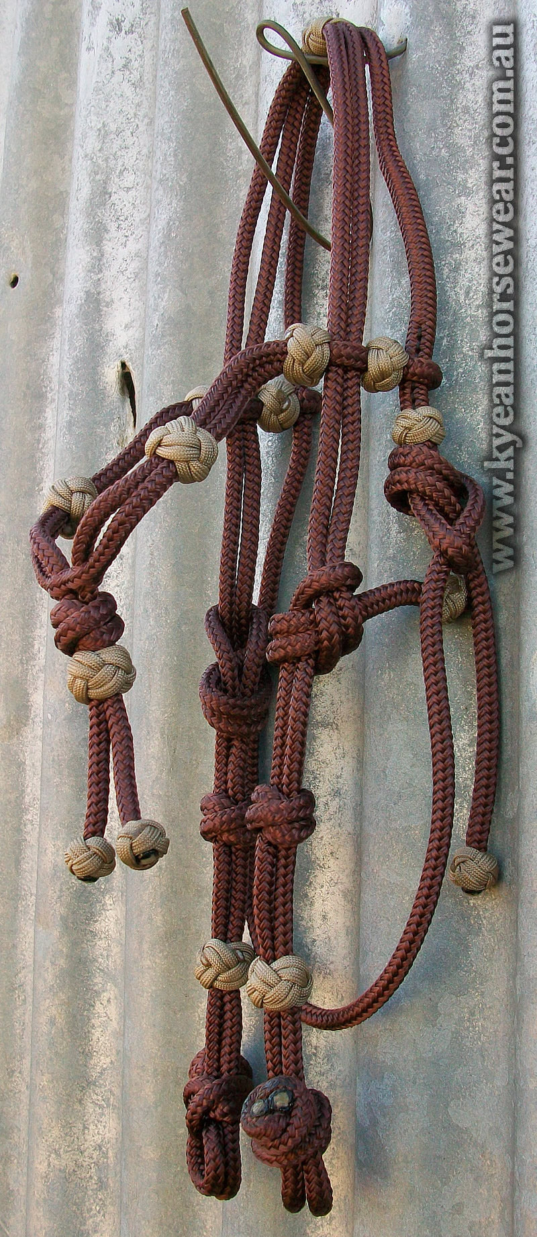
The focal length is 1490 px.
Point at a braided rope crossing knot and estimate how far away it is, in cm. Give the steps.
Pixel: (292, 1138)
Edges: (272, 1078), (318, 1215)
Apparent size = √((318 - 272)² + (1215 - 1078)²) = 145 px
Physical size ≈ 6.3 cm
Depth = focal length × physical size / apparent size = 1490 × 6.3 / 145 = 64.7 cm
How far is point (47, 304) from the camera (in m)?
0.958
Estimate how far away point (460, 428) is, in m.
0.706
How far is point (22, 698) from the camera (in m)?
0.930
